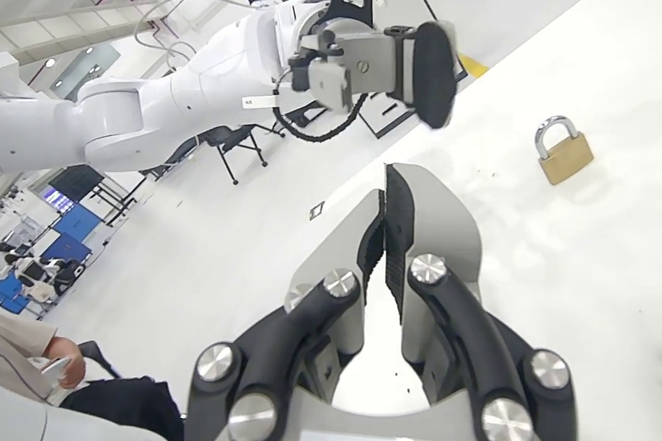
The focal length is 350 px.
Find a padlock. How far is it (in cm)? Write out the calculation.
Position in the image: (568, 156)
Endpoints: (539, 158), (582, 135)
Size in the image = √((582 − 539)² + (158 − 135)²) = 49 px
True size ≈ 4.0 cm
Depth = focal length × true size ÷ size in the image = 350 × 4.0 ÷ 49 = 28.6 cm
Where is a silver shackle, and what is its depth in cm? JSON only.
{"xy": [559, 118], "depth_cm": 29.2}
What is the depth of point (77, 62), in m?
5.011
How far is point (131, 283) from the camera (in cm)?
363.2
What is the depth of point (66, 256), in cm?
468.4
